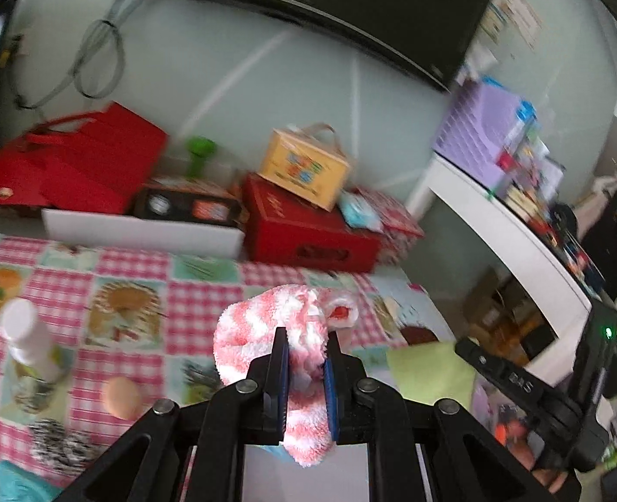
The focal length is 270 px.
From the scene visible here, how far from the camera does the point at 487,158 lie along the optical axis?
1.977 ft

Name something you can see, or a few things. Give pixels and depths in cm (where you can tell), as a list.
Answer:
- yellow case (303,166): 62.3 cm
- speckled ball (48,440)

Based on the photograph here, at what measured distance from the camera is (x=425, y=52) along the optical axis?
1.514ft

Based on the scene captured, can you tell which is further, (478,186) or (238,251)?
(478,186)

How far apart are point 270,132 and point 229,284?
1.499 feet

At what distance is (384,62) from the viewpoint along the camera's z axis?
60.0cm

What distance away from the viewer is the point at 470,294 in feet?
5.208

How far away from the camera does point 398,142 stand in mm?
788

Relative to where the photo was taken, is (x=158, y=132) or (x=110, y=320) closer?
(x=110, y=320)

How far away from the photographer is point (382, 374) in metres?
0.378

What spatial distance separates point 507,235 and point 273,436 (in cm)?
70.9

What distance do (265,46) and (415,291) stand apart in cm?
71.8

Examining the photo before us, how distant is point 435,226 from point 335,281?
2.548 ft

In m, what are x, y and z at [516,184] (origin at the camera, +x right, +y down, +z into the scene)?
(0.589, -0.197, 0.570)

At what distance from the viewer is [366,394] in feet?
0.233

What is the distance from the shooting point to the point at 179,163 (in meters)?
0.640

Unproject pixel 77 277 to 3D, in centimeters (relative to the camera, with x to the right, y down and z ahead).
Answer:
(-34.6, 3.3, 28.7)
